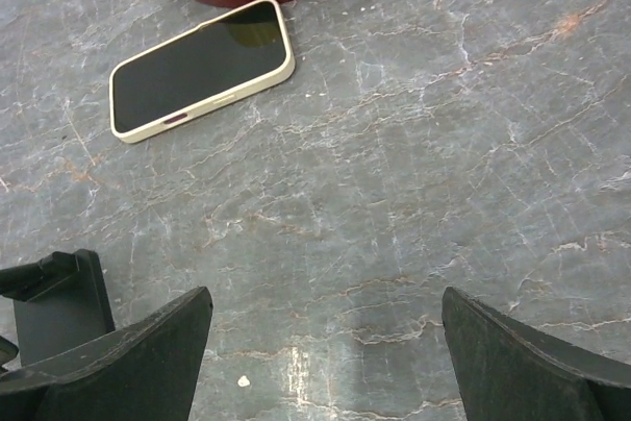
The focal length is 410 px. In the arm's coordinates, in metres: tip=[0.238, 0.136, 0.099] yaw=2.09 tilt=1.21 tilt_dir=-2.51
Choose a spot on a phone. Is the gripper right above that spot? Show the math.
Phone: pixel (236, 54)
Spot straight below the gripper: (373, 325)
Gap right in the image: about -0.089 m
Gap up in the image: about 0.198 m
Image right, in the arm's axes = (cos(yaw), sin(yaw)) = (cos(2.09), sin(2.09)) = (-0.496, 0.868)
Image up, in the arm's axes = (-sin(yaw), cos(yaw)) = (-0.868, -0.496)
Move = gap right * image right + gap up * image up = -0.089 * (-0.496, 0.868) + 0.198 * (-0.868, -0.496) = (-0.128, -0.175) m
Goal = tip + move = (0.238, 0.136) + (-0.128, -0.175) = (0.110, -0.039) m
Length of the move = sqrt((-0.128)^2 + (-0.175)^2) = 0.217 m
Lined up (within 0.02 m)? 0.217 >= 0.02, so no
